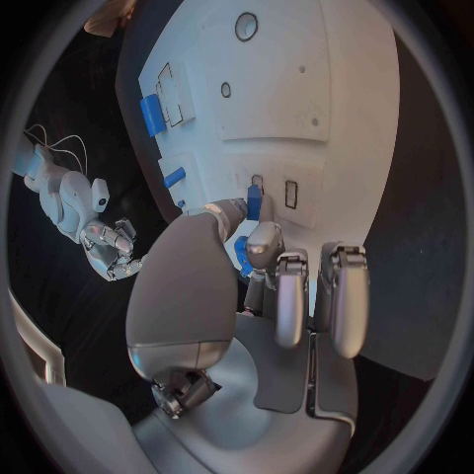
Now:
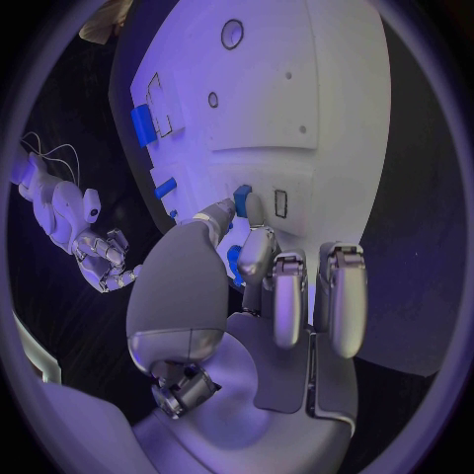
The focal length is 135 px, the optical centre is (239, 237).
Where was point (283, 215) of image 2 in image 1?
[293, 206]
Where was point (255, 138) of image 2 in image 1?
[267, 129]
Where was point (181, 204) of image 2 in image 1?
[189, 194]
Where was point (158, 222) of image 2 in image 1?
[164, 213]
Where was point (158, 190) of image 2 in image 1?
[166, 180]
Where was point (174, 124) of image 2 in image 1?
[184, 114]
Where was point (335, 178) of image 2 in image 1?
[345, 171]
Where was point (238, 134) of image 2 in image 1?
[250, 125]
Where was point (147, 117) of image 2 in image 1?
[156, 106]
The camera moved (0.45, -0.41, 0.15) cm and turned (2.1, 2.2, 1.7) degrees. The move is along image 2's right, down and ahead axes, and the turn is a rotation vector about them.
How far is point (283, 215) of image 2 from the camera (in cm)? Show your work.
Match in image 1: (293, 206)
Lens distortion: too large to triangulate
Estimated depth ≈ 12.7 cm
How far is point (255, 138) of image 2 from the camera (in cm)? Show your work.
Match in image 1: (267, 129)
Lens distortion: too large to triangulate
Estimated depth ≈ 10.2 cm
